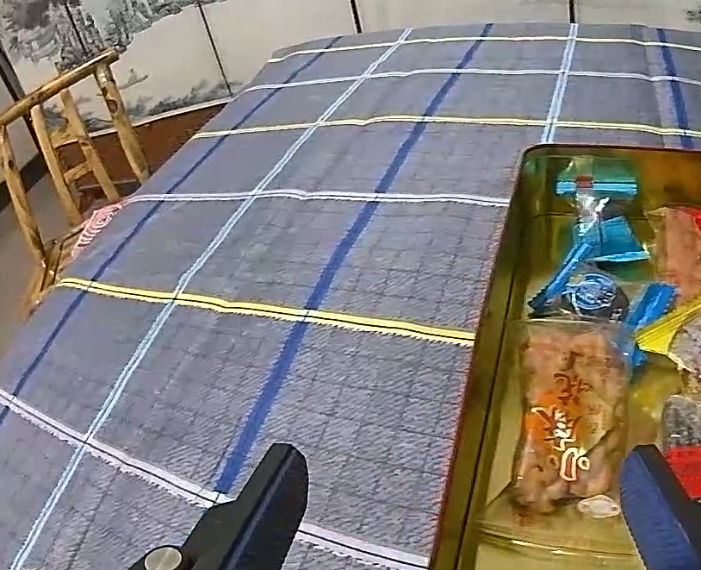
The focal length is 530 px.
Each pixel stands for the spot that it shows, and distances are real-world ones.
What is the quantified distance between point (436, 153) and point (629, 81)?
0.20m

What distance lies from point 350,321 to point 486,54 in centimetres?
37.9

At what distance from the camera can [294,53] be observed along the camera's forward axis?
678 millimetres

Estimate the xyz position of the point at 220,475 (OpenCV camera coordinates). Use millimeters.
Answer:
(-62, 85, 228)

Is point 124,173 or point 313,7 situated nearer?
point 313,7

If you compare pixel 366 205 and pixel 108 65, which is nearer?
pixel 366 205

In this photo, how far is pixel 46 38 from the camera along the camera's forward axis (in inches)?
59.94

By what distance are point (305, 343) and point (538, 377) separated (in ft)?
0.41

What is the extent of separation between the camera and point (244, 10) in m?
1.28

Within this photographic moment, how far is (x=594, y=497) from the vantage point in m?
0.16

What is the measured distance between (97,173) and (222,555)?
4.292ft

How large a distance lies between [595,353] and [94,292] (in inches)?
13.62

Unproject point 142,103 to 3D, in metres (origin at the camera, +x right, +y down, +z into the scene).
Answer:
(-0.731, -0.610, 1.642)

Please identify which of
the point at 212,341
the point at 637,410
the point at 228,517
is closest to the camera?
the point at 228,517

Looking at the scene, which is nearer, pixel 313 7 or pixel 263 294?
pixel 263 294

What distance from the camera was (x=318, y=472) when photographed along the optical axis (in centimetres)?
21.6

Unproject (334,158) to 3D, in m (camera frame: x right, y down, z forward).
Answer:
(-0.015, -0.099, 0.410)

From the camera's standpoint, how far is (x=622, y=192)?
9.88 inches

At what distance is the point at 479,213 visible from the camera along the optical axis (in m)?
0.31

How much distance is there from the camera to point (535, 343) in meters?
0.20

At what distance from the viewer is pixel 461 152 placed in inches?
14.52

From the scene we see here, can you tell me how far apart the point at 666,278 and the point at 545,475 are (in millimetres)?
117

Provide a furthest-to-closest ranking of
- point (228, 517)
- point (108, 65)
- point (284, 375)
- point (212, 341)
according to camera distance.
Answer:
point (108, 65), point (212, 341), point (284, 375), point (228, 517)
